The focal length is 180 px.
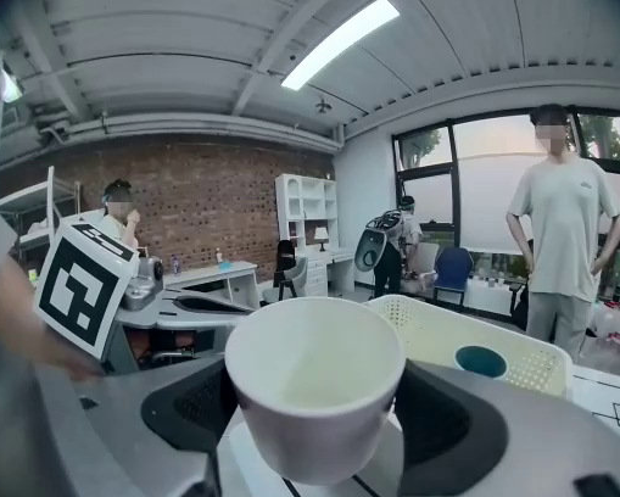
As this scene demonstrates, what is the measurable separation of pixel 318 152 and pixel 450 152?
84.80 inches

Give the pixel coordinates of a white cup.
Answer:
(316,380)

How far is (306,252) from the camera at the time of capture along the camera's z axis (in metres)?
2.751

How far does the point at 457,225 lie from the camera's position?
6.731 ft

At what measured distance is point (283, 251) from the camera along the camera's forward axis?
2.684 metres

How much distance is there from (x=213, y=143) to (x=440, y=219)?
3.328 meters

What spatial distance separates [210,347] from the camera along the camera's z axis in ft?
0.426

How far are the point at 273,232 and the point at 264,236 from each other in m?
0.160

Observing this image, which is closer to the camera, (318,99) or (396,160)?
(318,99)

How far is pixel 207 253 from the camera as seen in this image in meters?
2.279

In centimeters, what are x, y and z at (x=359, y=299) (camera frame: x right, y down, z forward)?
(75.8, 76.0, 265.5)

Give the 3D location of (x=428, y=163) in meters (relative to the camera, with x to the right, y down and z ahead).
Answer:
(1.705, -1.284, 2.330)

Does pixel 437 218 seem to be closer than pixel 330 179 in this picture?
Yes

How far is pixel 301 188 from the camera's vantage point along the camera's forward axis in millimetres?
2742

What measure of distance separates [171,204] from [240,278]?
4.258 ft

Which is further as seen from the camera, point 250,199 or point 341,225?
point 341,225

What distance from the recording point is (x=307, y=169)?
10.240 feet

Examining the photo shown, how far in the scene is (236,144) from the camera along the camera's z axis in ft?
7.962
